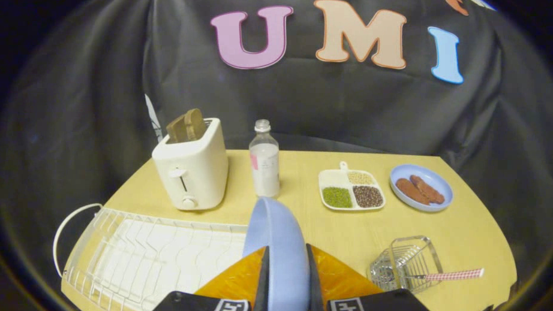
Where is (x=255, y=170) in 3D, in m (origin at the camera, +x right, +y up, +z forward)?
(-0.047, -0.037, 0.427)

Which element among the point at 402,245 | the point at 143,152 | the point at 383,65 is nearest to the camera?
the point at 402,245

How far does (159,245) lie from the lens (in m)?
0.309

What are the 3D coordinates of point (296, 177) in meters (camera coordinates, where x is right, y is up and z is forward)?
(0.056, -0.069, 0.542)

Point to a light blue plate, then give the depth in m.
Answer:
[277, 260], 0.090 m

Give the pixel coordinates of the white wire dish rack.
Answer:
(143, 254)

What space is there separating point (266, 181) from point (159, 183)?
348 millimetres

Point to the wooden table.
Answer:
(460, 237)

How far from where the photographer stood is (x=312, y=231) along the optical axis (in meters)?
0.364

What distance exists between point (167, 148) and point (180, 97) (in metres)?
0.577

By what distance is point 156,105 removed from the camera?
0.849m

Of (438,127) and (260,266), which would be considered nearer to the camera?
(260,266)

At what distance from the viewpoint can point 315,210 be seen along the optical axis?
0.417 metres

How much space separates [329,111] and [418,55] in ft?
1.608

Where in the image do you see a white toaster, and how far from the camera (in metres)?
(192, 170), 0.378 metres

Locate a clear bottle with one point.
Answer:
[265,159]

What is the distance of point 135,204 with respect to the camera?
43.4cm

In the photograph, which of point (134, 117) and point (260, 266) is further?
point (134, 117)

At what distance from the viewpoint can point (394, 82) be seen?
0.615 meters

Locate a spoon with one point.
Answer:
(451, 275)

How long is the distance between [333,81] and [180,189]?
25.71 inches

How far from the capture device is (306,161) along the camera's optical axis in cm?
62.2

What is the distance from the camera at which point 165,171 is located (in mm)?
377
